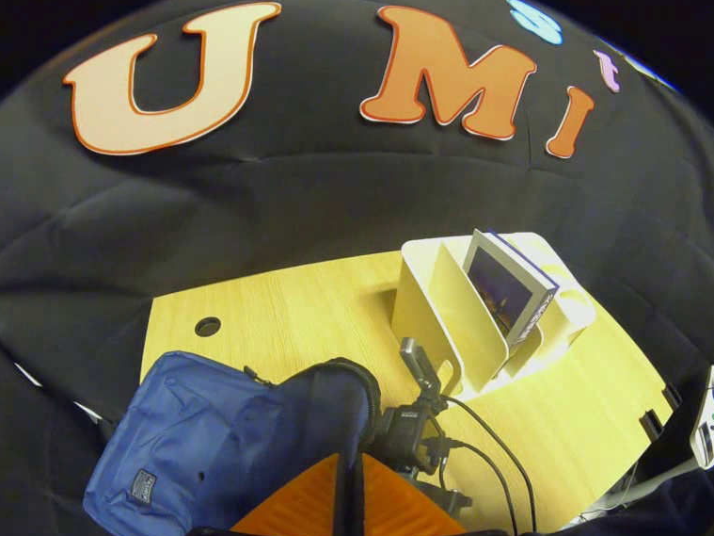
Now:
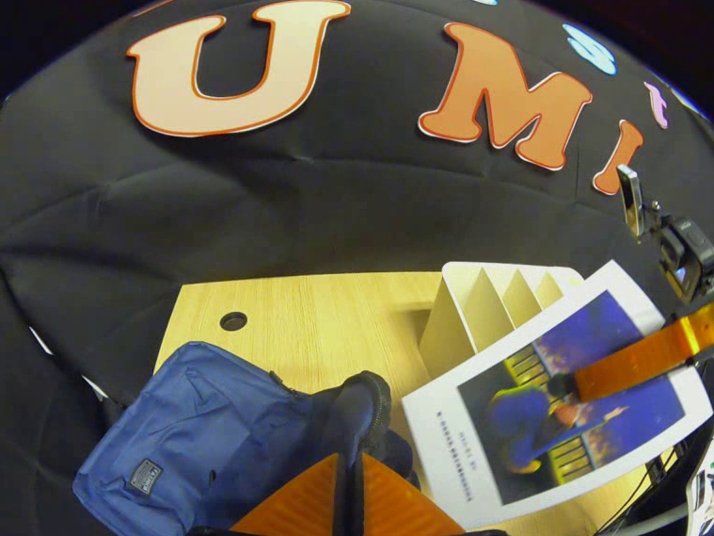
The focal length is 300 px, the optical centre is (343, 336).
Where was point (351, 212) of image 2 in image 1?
[305, 205]
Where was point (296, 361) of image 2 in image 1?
[273, 356]
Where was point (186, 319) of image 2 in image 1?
[162, 331]
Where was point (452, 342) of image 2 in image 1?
[419, 318]
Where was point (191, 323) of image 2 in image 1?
[167, 334]
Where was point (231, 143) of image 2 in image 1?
[177, 154]
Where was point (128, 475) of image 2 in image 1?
[128, 487]
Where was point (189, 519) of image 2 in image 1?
[187, 521]
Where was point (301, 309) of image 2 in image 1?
[271, 306]
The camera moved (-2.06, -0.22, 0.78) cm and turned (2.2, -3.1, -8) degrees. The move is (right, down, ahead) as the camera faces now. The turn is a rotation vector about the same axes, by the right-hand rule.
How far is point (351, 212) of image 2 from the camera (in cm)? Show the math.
In image 1: (305, 205)
Lens distortion: too large to triangulate
Estimated depth ~ 52.7 cm
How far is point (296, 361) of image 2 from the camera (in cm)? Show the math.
In image 1: (273, 356)
Lens distortion: small
Without the rotation = (273, 356) rotated by (-2.2, 3.1, 8) degrees = (287, 359)
Shift in x = 287 - 296 = -9 px, too small to triangulate
Estimated depth ~ 53.8 cm
